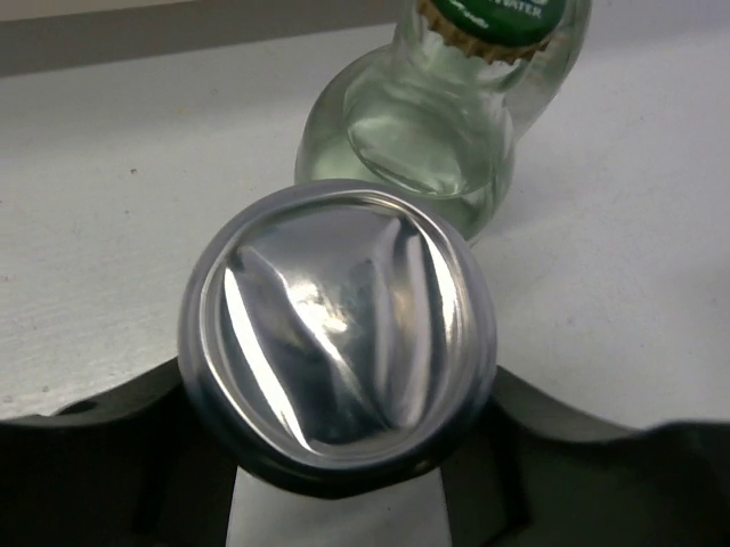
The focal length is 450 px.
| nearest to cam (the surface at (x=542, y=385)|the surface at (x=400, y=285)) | The surface at (x=400, y=285). |
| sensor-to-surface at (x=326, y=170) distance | 118 millimeters. |
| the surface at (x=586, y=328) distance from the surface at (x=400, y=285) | 208 millimeters. |
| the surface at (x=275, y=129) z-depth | 249 millimeters. |
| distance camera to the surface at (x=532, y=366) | 237 millimeters. |
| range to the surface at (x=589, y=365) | 243 millimeters. |
